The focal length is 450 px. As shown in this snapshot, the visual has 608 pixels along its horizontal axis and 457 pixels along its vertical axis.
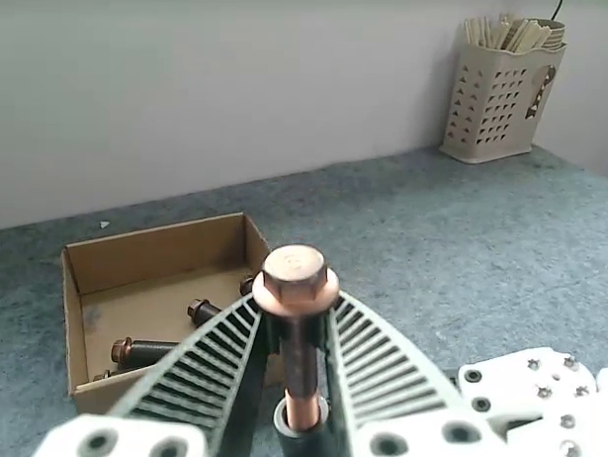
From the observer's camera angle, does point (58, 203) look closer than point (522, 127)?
Yes

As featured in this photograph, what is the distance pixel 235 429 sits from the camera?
0.090 m

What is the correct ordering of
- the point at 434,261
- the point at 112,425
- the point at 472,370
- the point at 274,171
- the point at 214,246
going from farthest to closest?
the point at 274,171 → the point at 434,261 → the point at 214,246 → the point at 472,370 → the point at 112,425

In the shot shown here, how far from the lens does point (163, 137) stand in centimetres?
48.1

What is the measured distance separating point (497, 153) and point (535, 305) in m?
0.327

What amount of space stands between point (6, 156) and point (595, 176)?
743 millimetres

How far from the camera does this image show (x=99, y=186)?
0.476 meters

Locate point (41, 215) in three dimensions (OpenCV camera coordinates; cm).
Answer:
(-27.3, -1.4, 46.3)

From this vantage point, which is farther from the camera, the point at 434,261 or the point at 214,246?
the point at 434,261

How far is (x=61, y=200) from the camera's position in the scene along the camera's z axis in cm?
46.5

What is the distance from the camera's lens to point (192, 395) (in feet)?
0.290

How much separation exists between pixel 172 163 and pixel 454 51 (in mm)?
406

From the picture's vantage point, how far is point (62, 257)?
336mm

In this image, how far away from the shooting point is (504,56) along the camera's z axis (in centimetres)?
56.5

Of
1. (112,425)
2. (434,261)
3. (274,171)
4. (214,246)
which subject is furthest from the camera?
(274,171)

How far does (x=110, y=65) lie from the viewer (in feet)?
1.373

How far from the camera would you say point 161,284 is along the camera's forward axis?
38.7 cm

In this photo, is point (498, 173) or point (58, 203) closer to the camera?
point (58, 203)

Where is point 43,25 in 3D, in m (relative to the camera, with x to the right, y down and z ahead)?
(-0.220, -0.172, 0.377)

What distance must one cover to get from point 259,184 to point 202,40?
7.07 inches

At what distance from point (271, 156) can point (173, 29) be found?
0.186m

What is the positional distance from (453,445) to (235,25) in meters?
0.461

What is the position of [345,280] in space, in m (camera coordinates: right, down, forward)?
(0.039, 0.048, 0.416)
